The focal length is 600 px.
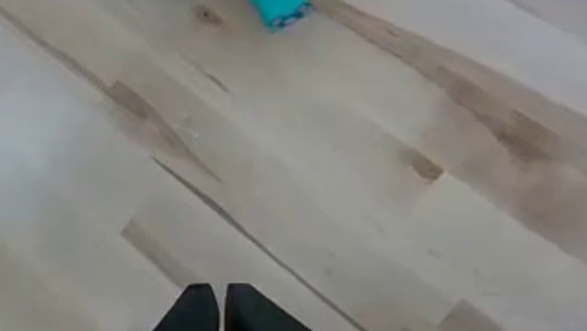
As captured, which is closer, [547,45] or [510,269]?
[510,269]

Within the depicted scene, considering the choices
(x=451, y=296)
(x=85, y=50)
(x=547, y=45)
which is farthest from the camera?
(x=85, y=50)

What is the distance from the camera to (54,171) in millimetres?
335

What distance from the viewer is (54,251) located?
32.2 cm

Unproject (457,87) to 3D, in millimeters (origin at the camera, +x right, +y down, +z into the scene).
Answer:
(79, -38, 325)

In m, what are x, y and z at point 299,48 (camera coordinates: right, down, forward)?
(0.001, -0.063, 0.339)

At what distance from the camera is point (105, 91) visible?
0.345 meters

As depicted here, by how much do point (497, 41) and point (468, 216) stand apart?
0.090m

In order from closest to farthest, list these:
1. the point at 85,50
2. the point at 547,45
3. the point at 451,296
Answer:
the point at 451,296 → the point at 547,45 → the point at 85,50

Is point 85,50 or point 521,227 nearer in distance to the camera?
point 521,227

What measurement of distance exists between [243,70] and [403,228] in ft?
0.396

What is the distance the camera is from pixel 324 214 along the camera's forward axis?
0.314 meters

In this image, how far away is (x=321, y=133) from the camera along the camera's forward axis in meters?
0.326

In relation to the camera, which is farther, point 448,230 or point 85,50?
point 85,50

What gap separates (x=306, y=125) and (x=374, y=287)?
3.57 inches

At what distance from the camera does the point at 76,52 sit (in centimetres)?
35.4

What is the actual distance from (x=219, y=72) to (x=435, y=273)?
0.155m

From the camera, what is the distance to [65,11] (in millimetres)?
362

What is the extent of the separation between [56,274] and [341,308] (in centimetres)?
15.8

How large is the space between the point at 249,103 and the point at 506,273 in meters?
0.153

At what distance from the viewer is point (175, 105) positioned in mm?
338

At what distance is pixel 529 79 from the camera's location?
323mm

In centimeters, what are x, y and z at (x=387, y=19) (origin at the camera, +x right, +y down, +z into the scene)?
(4.7, -7.7, 33.8)
